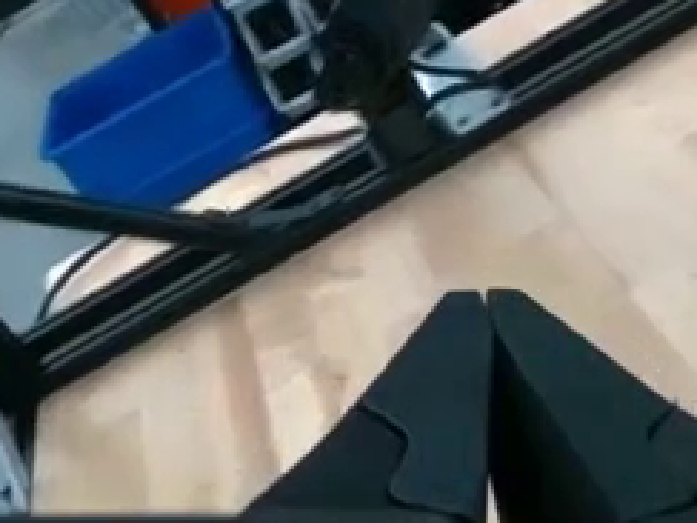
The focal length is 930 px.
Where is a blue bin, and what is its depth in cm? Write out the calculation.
Pixel: (161, 118)
Edges: (67, 175), (245, 72)
Size in the image = sqrt((245 - 67)**2 + (175 - 72)**2) = 206 px
Real size ~ 49.3 cm
Depth = focal length * real size / size in the image = 930 * 49.3 / 206 = 222.6 cm
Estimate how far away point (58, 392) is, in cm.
71.9
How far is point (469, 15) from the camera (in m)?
2.435
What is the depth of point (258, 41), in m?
2.379
